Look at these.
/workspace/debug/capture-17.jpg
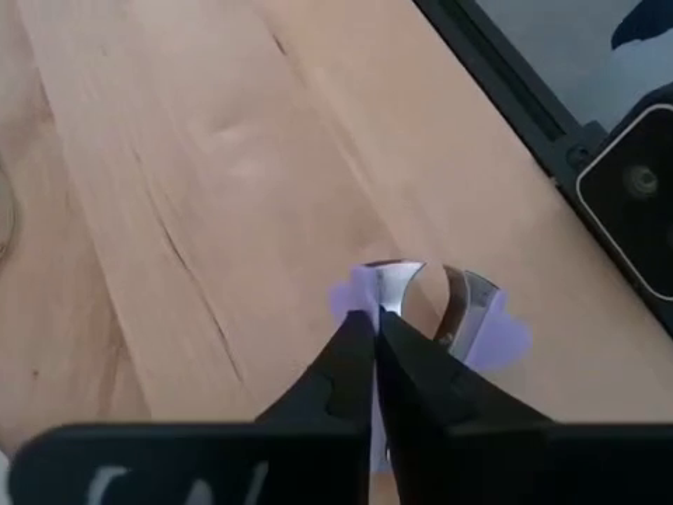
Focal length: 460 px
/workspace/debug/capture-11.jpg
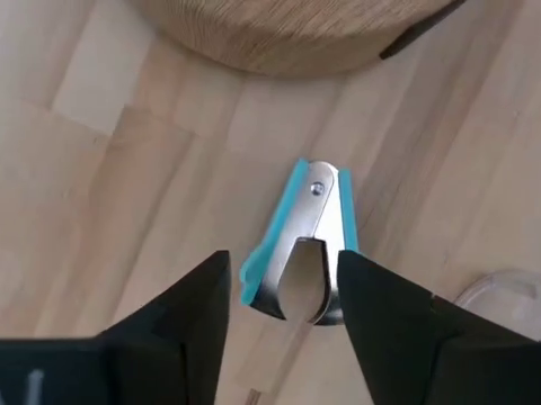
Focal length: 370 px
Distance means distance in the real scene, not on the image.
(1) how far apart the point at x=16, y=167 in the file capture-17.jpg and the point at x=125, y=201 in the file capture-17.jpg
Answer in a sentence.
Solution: The direct distance between the point at x=16, y=167 in the file capture-17.jpg and the point at x=125, y=201 in the file capture-17.jpg works out to 0.048m.
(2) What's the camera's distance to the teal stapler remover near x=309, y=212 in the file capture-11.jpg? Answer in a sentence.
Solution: The camera sees the teal stapler remover near x=309, y=212 in the file capture-11.jpg at a depth of 0.130m.
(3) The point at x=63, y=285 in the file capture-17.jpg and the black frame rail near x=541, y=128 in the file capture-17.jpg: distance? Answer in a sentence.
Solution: The Euclidean distance from the point at x=63, y=285 in the file capture-17.jpg to the black frame rail near x=541, y=128 in the file capture-17.jpg measures 0.170m.
